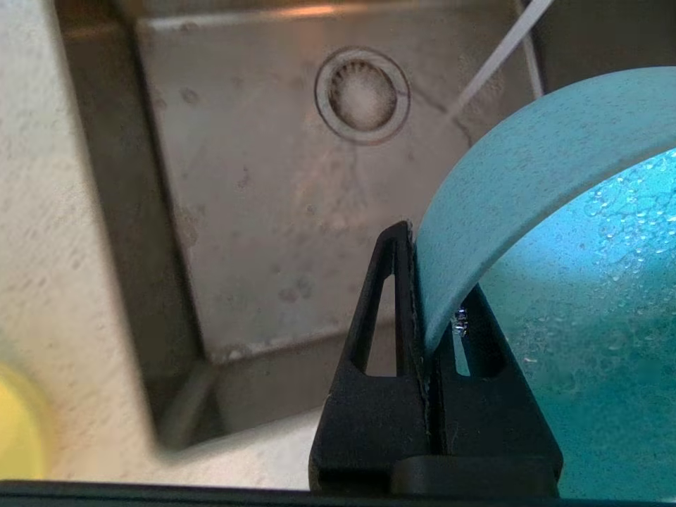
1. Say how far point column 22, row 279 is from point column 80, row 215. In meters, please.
0.049
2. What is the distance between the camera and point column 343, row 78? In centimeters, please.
53.2
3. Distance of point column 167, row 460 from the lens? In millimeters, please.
278
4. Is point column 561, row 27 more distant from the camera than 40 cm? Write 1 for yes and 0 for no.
1
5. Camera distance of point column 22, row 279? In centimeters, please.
27.9
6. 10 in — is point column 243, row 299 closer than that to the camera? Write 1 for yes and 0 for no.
0
